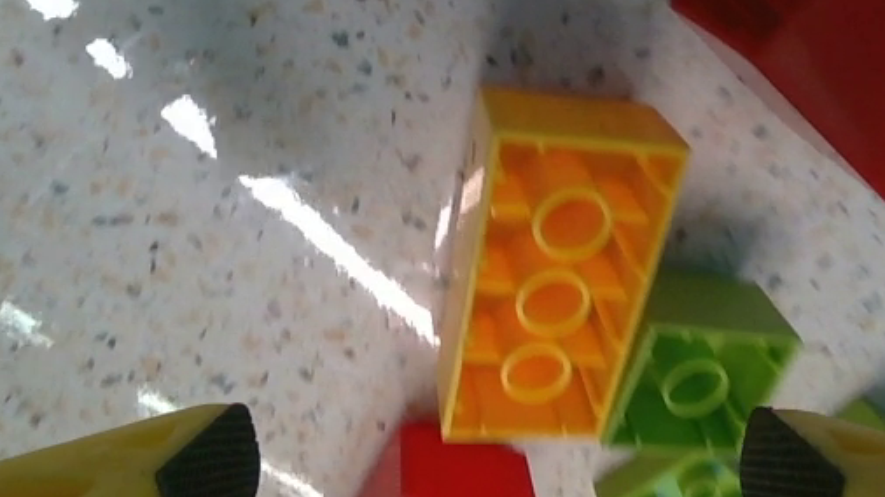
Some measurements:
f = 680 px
From the camera's view, the space between the orange brick at (x=560, y=291) and the green brick at (x=700, y=371) lies on which side of the orange brick at (x=560, y=291), right or left?
A) right
B) left
Answer: A
Looking from the camera, where would a wedge on the orange brick at (x=560, y=291) stop it from drifting sideways into the green brick at (x=700, y=371), right or left?
A) right
B) left
Answer: A
If detections are sorted by top-left-origin y in descending order, which comes first, the orange brick at (x=560, y=291) or the green brick at (x=700, y=371)?
A) the orange brick
B) the green brick
Answer: B
After mirroring the image left-to-right, which would appear higher, the orange brick at (x=560, y=291) or the green brick at (x=700, y=371)?
A) the green brick
B) the orange brick
Answer: B
